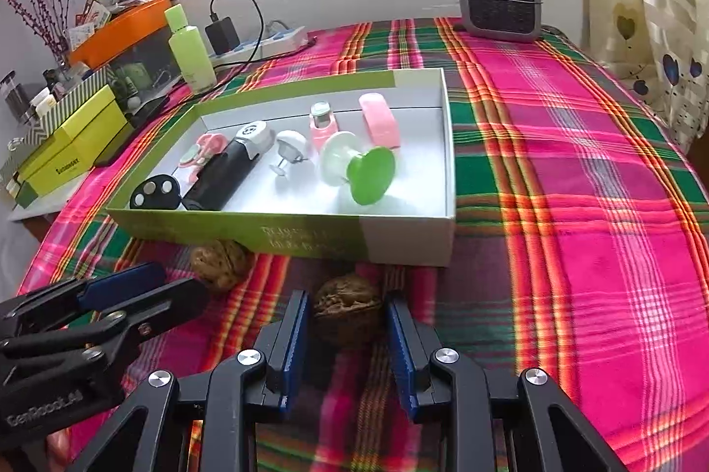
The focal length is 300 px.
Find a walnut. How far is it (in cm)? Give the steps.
Pixel: (347, 315)
Edges: (317, 320), (382, 302)
Span in the image = √((382 - 317)² + (320 - 302)²) = 67 px
True span ≈ 2.6 cm
Distance = focal length × true span / span in the image = 300 × 2.6 / 67 = 11.6 cm
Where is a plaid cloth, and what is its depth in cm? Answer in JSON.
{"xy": [591, 238], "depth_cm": 12.1}
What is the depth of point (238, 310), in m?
0.145
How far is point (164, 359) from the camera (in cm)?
13.3
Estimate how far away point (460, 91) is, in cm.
23.6
